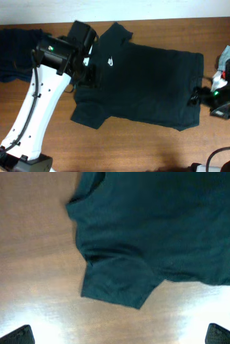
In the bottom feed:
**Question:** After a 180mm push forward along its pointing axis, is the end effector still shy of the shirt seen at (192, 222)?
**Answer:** Yes.

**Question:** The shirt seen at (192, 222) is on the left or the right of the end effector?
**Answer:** Right.

